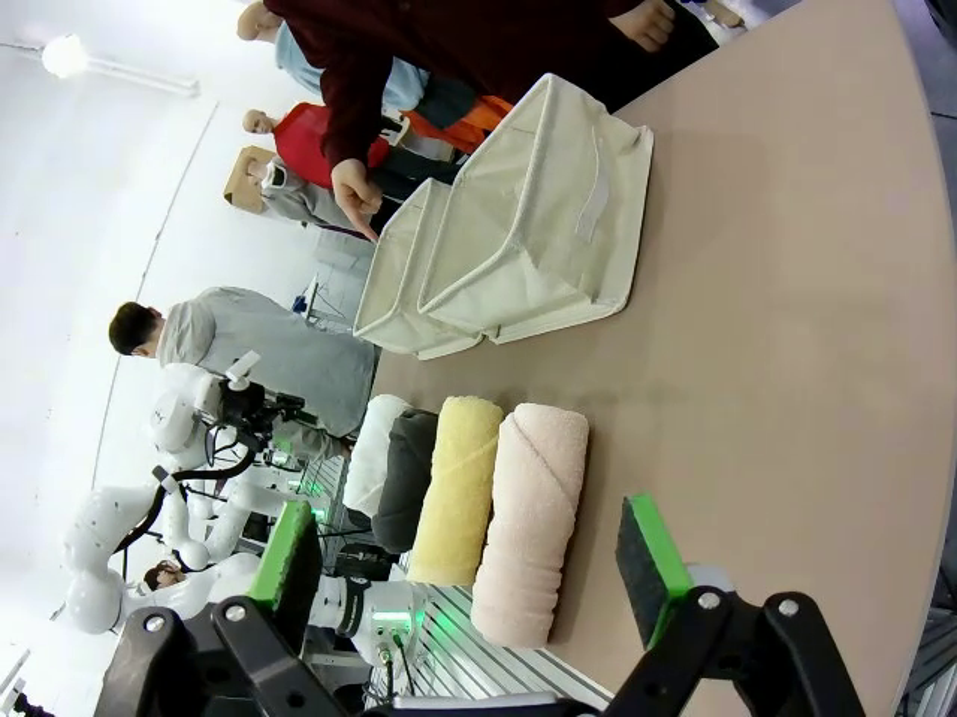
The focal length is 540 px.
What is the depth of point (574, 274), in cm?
47.8
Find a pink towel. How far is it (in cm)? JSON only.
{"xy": [543, 439], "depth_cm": 46.1}
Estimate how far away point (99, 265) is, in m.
3.854
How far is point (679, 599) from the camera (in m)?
0.097
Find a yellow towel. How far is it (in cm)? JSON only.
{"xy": [450, 538], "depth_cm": 57.8}
